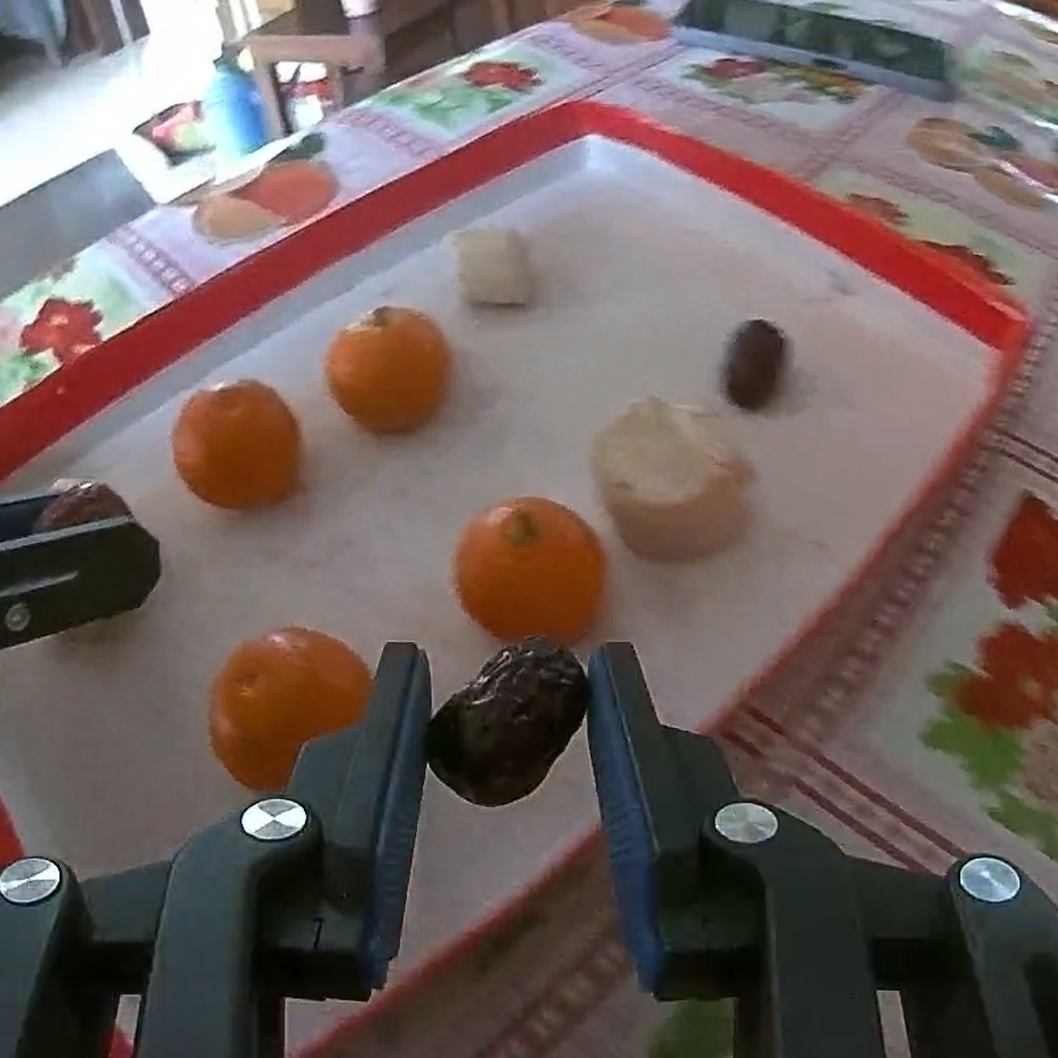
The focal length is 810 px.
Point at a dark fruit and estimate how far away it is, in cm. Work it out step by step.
Position in the image: (514, 719)
Endpoints: (449, 786), (576, 659)
Size in the image = √((576 − 449)² + (786 − 659)²) = 180 px
Actual size ≈ 2.6 cm
Distance from the camera = focal length × actual size ÷ size in the image = 810 × 2.6 ÷ 180 = 11.7 cm
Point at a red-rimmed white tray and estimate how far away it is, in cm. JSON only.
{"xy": [661, 235], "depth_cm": 28.2}
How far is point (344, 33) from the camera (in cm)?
128.5
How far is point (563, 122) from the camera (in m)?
0.306
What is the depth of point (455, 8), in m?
1.376
